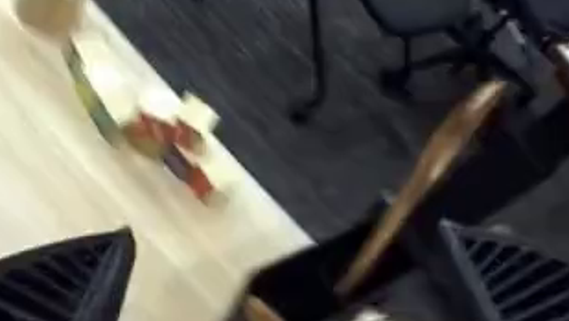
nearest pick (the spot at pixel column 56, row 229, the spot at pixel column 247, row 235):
spot at pixel column 56, row 229
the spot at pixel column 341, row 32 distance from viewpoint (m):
2.38
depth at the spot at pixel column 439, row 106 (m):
2.43
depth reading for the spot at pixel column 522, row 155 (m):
1.64
